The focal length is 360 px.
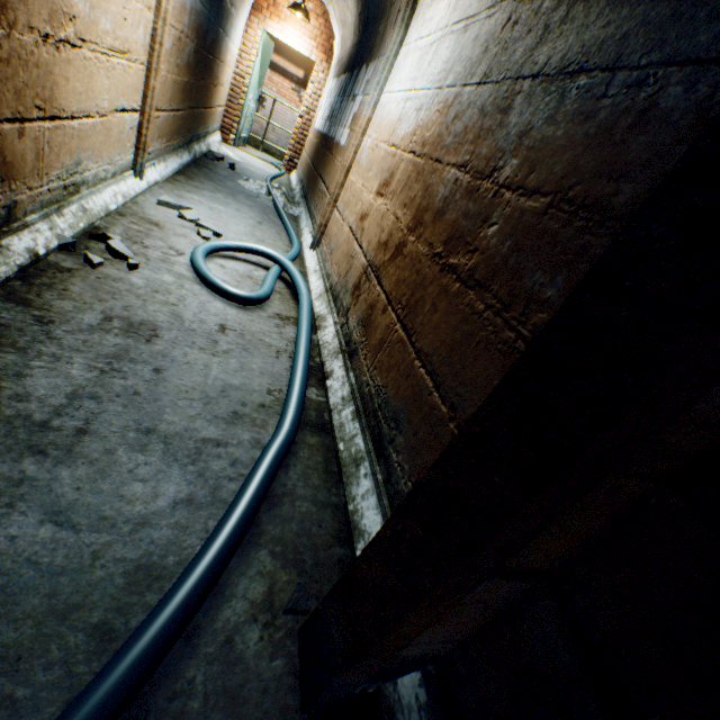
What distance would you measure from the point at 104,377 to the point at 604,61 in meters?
1.96

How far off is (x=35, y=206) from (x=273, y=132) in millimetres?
11977

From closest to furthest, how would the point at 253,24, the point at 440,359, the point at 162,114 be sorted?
the point at 440,359, the point at 162,114, the point at 253,24

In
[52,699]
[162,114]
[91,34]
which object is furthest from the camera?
[162,114]

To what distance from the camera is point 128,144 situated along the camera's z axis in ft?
9.20

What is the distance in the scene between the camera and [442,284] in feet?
4.64

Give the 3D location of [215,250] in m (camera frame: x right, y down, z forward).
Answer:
(-1.10, -0.83, 2.74)

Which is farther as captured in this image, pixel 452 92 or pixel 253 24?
pixel 253 24

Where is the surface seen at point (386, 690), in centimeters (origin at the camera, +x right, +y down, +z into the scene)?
(7, 89, 97)

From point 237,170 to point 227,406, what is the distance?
18.7ft

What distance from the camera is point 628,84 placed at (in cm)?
90

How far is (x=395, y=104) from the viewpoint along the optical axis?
2641 mm

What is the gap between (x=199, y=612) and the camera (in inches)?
37.8

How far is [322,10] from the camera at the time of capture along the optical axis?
6.79m

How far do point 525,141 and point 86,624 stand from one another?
1.83m

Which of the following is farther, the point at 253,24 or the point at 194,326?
the point at 253,24

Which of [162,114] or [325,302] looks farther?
[162,114]

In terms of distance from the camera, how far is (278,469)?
4.47 ft

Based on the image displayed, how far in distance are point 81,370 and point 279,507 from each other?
3.10 feet

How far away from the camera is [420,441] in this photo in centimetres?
127

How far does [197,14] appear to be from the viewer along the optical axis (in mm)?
3564

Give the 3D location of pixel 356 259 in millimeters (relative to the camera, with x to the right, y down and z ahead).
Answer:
(-27, -694, 2482)

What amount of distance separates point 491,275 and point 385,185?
4.89 feet
